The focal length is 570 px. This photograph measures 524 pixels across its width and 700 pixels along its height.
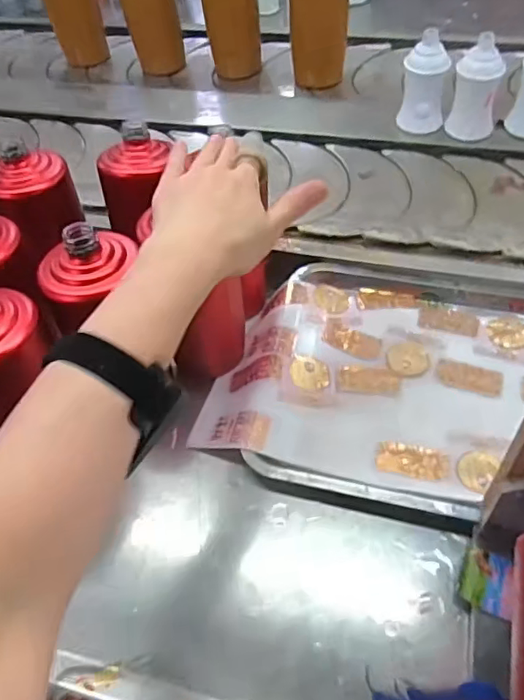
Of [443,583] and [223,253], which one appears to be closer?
[223,253]

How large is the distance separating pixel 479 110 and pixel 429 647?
62.7 centimetres

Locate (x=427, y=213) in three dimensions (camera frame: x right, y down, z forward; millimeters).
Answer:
(202, -167, 689)

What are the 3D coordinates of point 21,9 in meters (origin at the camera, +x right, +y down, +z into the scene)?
(-0.533, -0.755, 1.236)

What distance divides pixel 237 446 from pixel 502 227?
1.302 feet

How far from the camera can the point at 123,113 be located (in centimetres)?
83.5

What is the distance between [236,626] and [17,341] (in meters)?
0.268

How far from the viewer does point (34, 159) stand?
0.553 metres

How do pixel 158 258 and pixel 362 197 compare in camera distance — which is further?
pixel 362 197

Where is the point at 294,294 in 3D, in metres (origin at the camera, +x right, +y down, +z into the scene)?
(0.034, -0.059, 0.601)

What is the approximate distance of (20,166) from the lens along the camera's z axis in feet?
1.789

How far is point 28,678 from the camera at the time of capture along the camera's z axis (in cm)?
23.6

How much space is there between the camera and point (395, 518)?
0.467 metres

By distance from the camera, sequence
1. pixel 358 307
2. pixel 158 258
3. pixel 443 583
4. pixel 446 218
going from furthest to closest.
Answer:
pixel 446 218 > pixel 358 307 > pixel 443 583 > pixel 158 258

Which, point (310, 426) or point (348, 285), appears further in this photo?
point (348, 285)

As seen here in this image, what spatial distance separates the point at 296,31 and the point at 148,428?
0.739 meters

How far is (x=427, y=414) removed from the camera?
21.20 inches

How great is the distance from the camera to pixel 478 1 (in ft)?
3.520

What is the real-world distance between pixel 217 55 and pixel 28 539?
0.845 metres

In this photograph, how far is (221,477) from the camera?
0.503 metres

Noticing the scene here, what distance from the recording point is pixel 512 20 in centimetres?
102.6

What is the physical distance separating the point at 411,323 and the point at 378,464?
165 millimetres

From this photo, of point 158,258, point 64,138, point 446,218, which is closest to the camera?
point 158,258
